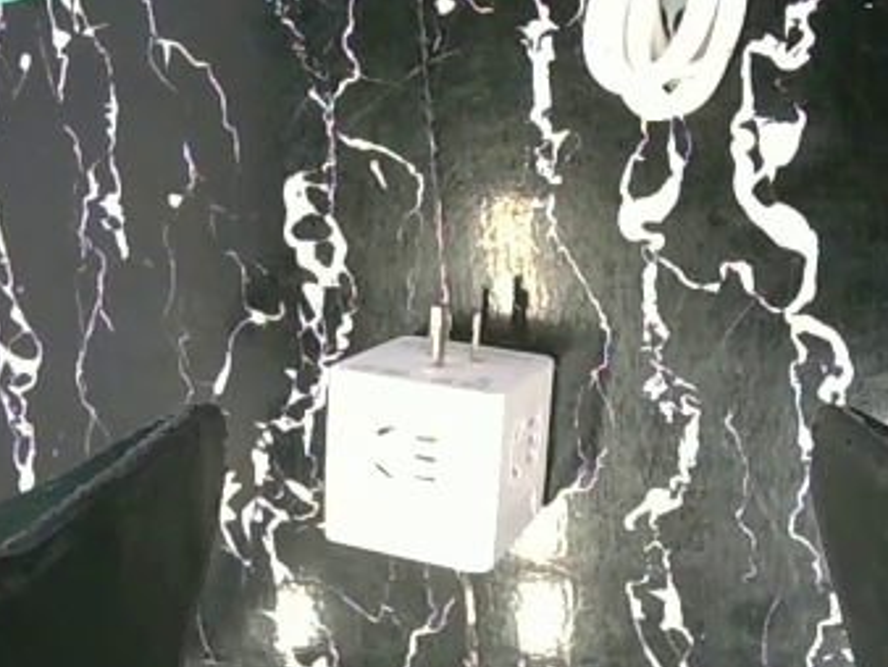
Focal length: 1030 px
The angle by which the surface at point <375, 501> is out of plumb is 88 degrees.
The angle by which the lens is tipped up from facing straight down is 26 degrees.
